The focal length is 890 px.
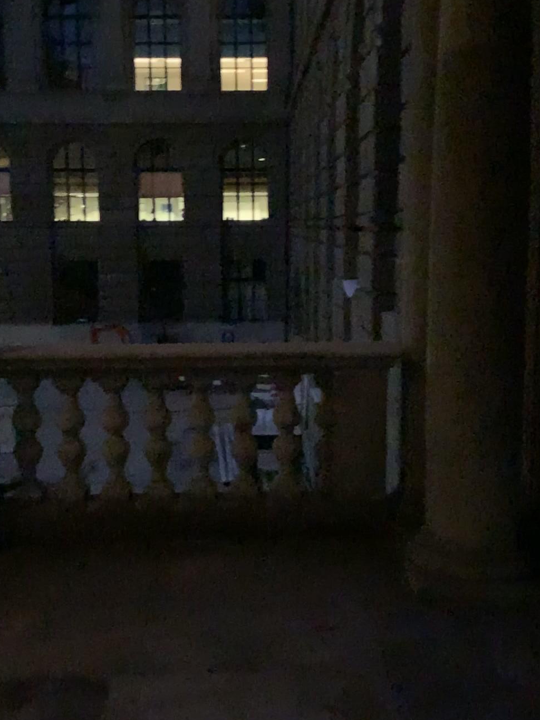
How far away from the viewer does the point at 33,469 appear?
4.62 m

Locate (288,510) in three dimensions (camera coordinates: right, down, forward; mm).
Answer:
(98, 790, 4671)

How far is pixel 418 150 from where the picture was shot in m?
4.20

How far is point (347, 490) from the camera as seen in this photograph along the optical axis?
4.63 metres

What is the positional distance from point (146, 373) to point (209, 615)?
1396 millimetres

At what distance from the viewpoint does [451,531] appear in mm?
3876

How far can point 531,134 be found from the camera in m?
4.27

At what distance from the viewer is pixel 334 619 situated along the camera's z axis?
368cm

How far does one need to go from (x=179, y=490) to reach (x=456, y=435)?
160 cm

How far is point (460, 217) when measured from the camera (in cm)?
368

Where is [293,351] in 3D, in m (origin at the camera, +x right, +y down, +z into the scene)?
(0.12, -0.04, 4.57)

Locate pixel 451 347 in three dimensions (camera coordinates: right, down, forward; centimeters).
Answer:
(77, -5, 375)

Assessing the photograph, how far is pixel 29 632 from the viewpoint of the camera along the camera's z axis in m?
3.58

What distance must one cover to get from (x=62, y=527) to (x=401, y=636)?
6.47ft

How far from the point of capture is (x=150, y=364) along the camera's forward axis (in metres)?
4.58
